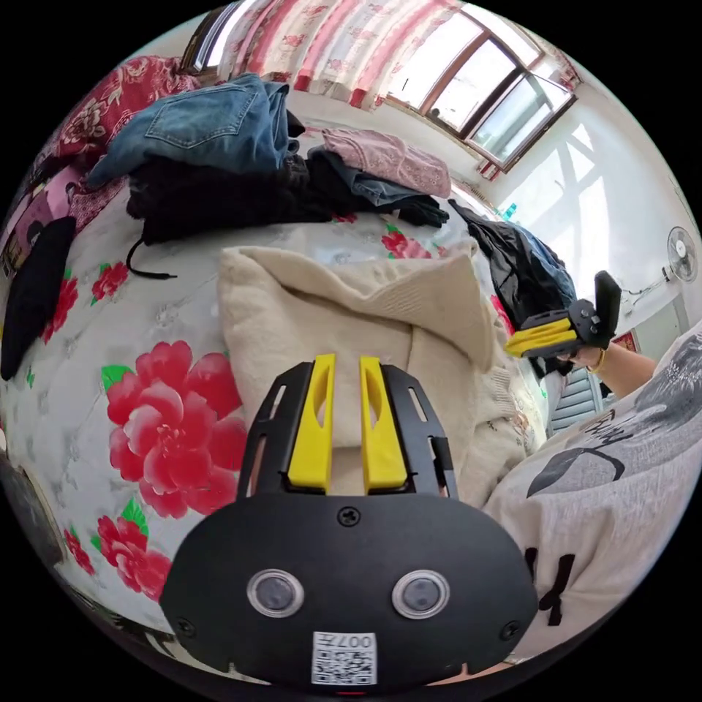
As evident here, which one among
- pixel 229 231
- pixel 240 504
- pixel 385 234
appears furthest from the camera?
pixel 385 234

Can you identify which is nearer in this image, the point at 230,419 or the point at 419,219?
the point at 230,419

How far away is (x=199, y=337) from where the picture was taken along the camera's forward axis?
0.713ft

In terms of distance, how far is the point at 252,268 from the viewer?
0.698 ft

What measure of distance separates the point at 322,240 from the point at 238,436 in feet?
1.200

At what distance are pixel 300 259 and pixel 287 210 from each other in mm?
179

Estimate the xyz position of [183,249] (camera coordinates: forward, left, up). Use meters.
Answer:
(0.248, 0.288, 0.182)

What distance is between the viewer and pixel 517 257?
0.677 metres

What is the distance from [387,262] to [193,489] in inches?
17.28

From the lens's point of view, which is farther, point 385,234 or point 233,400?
point 385,234

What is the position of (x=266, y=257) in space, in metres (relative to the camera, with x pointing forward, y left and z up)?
(0.225, 0.107, 0.124)

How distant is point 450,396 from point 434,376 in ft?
0.132

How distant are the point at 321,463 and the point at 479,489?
0.338 m

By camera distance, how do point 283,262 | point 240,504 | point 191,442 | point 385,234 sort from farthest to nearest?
point 385,234 → point 283,262 → point 191,442 → point 240,504

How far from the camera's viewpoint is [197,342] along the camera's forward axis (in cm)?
21.4

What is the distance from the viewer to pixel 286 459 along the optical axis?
0.065 m

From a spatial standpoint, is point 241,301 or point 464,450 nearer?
point 241,301

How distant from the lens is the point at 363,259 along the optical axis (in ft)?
1.256

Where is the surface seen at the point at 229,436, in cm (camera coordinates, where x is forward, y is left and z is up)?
(19.4, 13.7, -8.8)

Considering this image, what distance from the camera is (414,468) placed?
6.4 centimetres

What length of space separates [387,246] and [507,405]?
0.439 m

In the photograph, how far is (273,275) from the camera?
0.769ft

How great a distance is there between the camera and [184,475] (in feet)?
0.515
